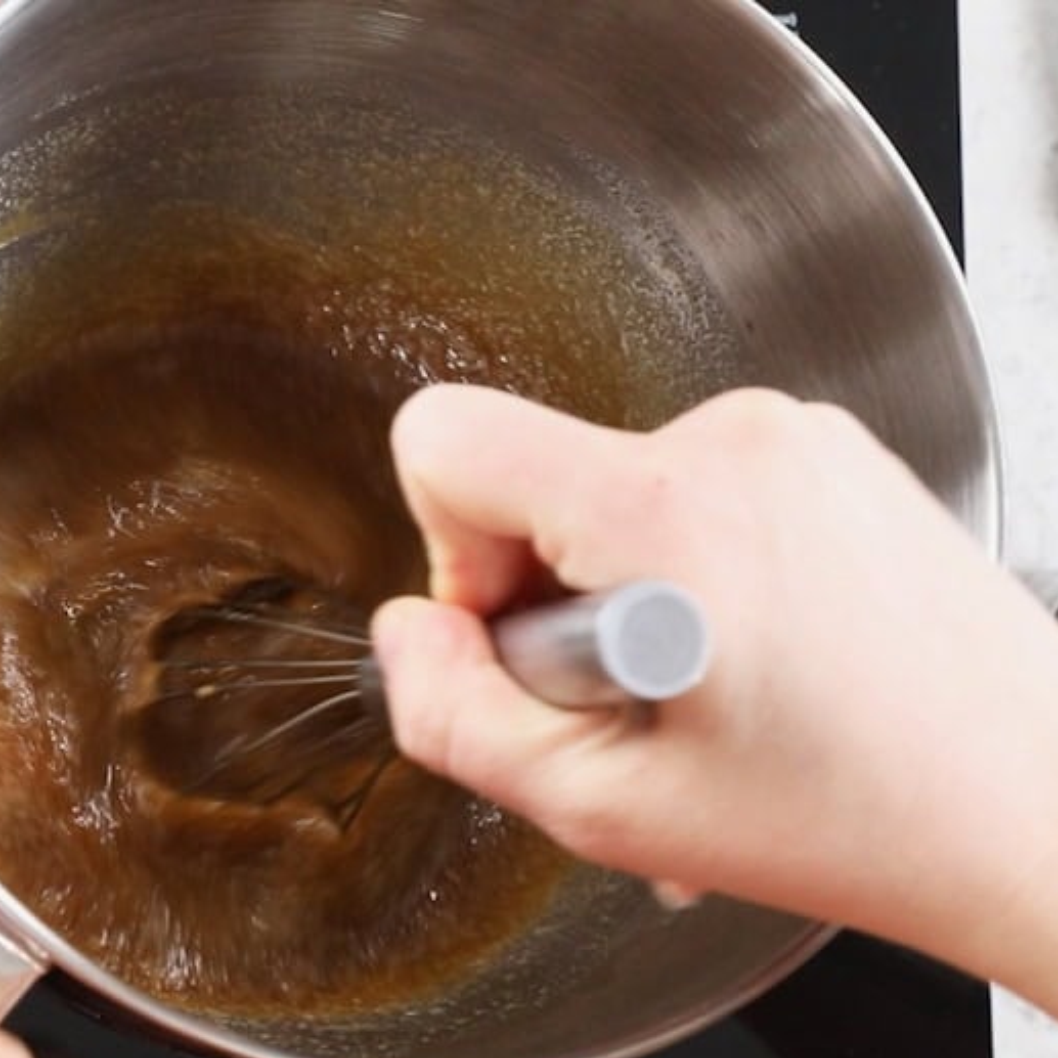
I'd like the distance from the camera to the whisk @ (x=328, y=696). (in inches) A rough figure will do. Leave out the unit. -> 26
